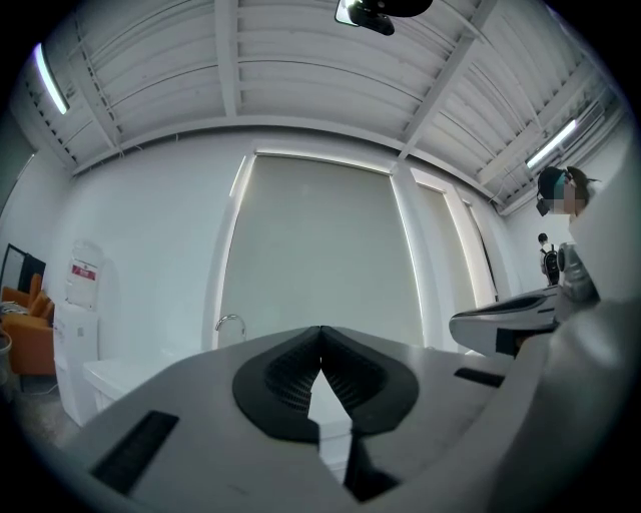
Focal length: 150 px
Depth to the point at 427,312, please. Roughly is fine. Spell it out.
Forty-one inches
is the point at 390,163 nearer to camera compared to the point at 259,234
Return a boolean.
False
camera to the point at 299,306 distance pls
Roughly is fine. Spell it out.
Thirty-seven inches
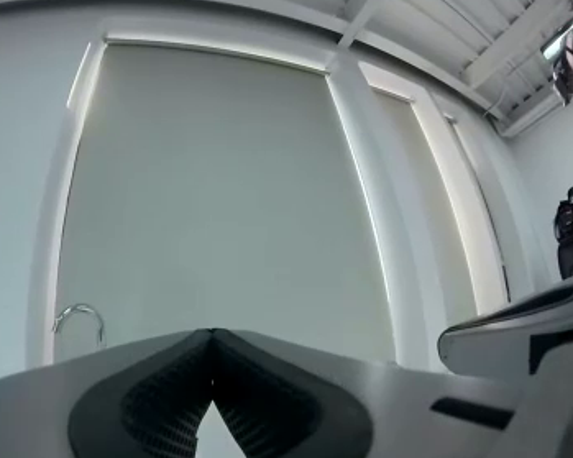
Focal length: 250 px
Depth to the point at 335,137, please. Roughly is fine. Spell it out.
Fifty-eight inches
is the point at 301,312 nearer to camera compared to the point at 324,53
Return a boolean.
True
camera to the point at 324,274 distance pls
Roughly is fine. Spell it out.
Forty-six inches
